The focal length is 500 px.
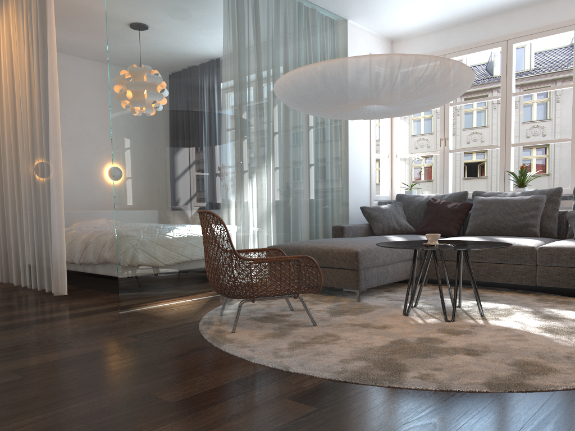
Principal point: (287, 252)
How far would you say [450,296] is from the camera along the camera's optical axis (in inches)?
137

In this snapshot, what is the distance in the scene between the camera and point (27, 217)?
443 centimetres

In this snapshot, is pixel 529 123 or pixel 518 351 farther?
pixel 529 123

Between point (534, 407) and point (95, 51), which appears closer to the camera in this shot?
point (534, 407)

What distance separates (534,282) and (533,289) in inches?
17.4

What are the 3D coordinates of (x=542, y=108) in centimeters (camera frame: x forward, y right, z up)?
(5461, 2807, 1593)

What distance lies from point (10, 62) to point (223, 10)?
200cm

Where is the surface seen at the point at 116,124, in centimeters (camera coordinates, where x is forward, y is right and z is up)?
(346, -119, 89)

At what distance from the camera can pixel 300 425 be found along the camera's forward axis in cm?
162

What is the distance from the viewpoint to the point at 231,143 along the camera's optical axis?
4250 millimetres

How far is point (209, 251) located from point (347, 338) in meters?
0.94

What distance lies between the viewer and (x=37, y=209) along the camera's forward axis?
14.3 feet

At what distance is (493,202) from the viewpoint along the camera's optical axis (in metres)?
4.72

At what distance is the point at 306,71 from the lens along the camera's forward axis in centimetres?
322

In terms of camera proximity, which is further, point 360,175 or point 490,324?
point 360,175

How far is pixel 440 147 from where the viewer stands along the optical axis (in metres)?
5.83

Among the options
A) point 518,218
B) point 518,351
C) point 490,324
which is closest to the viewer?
point 518,351

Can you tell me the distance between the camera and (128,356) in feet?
8.05

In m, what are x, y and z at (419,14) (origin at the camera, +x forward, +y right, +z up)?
(5.32, 1.41, 2.56)

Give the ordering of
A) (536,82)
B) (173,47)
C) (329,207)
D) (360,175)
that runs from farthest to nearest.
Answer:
(536,82)
(360,175)
(329,207)
(173,47)

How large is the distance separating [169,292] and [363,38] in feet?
12.3

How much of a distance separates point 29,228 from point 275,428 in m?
3.68

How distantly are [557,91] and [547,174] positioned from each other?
8834 mm
